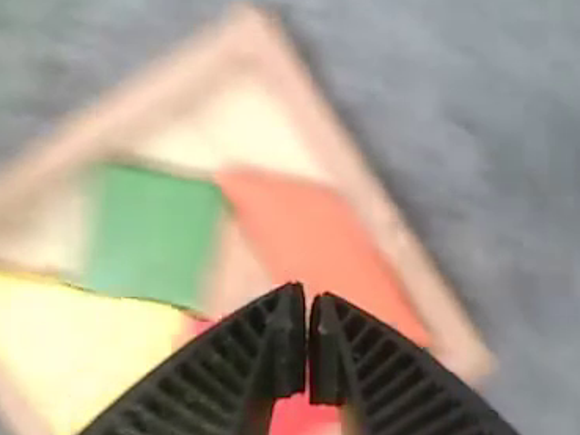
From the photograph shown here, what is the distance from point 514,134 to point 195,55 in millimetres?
91

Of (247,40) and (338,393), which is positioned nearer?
(338,393)

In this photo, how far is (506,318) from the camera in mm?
202

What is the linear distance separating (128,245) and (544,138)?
0.12 meters

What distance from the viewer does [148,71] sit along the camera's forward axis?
202 millimetres

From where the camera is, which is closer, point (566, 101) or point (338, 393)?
point (338, 393)

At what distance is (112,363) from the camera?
20.4 cm

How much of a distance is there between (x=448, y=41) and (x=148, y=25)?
3.30 inches

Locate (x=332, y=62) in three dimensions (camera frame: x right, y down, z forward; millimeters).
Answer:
(12, -44, 198)

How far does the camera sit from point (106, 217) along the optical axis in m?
0.20

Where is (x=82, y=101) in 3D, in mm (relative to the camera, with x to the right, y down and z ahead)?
(-58, -33, 205)

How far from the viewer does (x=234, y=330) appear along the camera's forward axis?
0.11 metres

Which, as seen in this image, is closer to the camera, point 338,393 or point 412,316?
point 338,393

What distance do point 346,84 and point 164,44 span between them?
2.04 inches

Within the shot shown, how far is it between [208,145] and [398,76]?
5.7cm

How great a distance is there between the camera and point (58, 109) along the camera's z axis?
0.675ft

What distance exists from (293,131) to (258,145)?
1.1cm

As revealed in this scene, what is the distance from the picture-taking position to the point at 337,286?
196mm

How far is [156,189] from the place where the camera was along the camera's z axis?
0.20 m

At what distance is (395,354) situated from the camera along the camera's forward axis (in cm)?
11.3

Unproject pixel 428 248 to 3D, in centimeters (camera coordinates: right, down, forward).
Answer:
(4.0, 0.9, 20.1)
